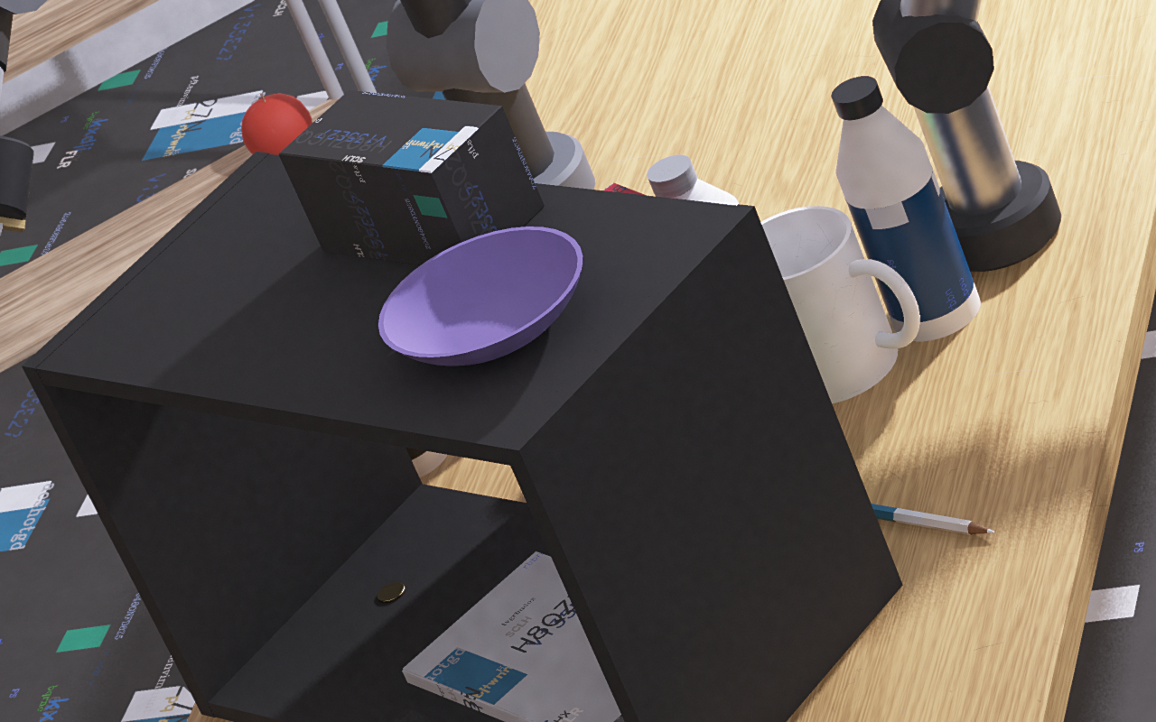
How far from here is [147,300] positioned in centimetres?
240.4

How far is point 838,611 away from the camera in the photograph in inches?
92.21

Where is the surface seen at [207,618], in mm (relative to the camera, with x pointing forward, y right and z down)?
(2509, -229, 159)

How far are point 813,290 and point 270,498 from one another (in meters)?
0.36

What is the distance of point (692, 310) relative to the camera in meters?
2.22

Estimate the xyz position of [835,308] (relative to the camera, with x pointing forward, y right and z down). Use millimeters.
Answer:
(2535, 161, -33)

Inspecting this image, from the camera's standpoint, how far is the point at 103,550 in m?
4.00

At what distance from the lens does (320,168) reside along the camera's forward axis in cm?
232.3

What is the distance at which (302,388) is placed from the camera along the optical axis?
7.404ft

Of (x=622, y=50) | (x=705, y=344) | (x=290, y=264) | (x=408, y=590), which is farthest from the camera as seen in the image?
(x=622, y=50)

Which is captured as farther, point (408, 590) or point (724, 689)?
point (408, 590)

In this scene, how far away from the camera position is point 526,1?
2.83 m

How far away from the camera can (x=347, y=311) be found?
231.0 cm

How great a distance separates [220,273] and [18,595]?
64.89 inches

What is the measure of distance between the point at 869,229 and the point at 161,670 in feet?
4.64

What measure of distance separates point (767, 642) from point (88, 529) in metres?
1.85

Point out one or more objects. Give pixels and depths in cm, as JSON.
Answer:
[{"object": "bowl", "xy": [482, 297], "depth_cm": 226.0}, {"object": "mug", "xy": [839, 298], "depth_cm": 253.3}]

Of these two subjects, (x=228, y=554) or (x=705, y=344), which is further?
(x=228, y=554)
